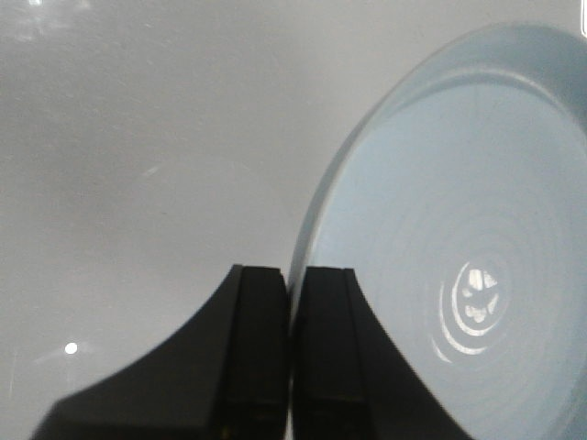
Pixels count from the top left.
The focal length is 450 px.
- the surface at (x=113, y=312) distance from viewpoint: 24 centimeters
- direct distance the surface at (x=293, y=326)–the surface at (x=550, y=266): 13 centimeters
- the surface at (x=127, y=220) / the surface at (x=95, y=71) distance: 8 centimeters
- the surface at (x=463, y=208) depth (from camera): 16 centimeters
- sensor-to-surface at (x=293, y=326) distance: 10 centimeters
- depth reading for the surface at (x=95, y=71): 24 centimeters
- farther from lens, the surface at (x=550, y=266) or the surface at (x=212, y=139): the surface at (x=212, y=139)
